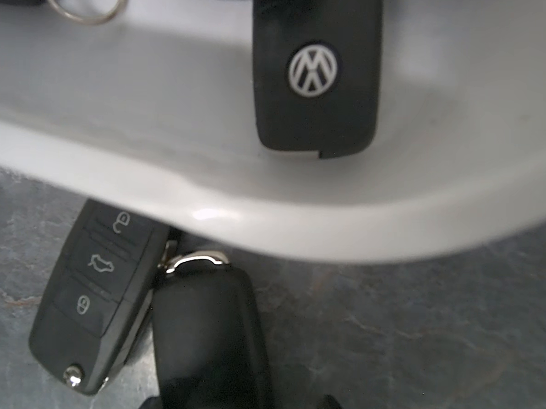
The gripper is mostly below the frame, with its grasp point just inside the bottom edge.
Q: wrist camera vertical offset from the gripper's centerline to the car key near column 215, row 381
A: 1.0 cm up
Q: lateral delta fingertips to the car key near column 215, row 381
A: 0.8 cm left
